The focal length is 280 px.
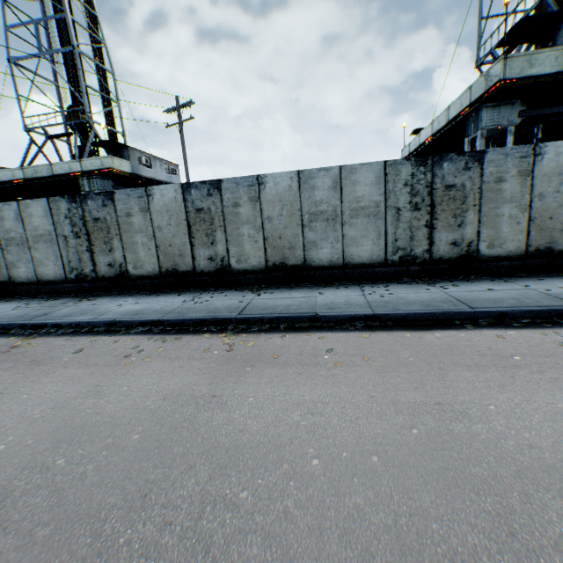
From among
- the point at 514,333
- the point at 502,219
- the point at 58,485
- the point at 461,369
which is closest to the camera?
the point at 58,485

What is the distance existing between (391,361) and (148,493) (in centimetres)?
335

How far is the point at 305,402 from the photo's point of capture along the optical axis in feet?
11.1

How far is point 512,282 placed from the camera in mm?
7207

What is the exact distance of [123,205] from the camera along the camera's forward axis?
9.27m

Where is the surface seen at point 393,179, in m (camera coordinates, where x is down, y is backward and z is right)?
(-2.85, -7.90, 3.15)

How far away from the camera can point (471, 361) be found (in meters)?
4.01

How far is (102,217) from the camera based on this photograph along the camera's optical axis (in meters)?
9.47

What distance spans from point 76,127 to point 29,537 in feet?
96.9

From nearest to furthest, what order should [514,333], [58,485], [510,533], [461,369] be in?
[510,533]
[58,485]
[461,369]
[514,333]

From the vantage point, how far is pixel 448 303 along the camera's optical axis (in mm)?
6012

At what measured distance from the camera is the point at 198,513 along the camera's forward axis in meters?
2.15

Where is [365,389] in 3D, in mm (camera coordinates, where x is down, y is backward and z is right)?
(1358, -3547, 1059)

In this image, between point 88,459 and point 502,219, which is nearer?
point 88,459

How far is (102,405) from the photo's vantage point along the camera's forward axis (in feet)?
11.9

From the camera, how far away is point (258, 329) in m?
5.91

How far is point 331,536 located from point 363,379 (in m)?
2.04

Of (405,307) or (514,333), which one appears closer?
(514,333)

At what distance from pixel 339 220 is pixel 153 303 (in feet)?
19.5

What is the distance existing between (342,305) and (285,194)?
12.9ft

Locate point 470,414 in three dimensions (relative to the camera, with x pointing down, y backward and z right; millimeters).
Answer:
(1401, -2959, 1983)

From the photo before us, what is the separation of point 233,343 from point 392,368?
280cm

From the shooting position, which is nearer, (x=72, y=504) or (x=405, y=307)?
(x=72, y=504)
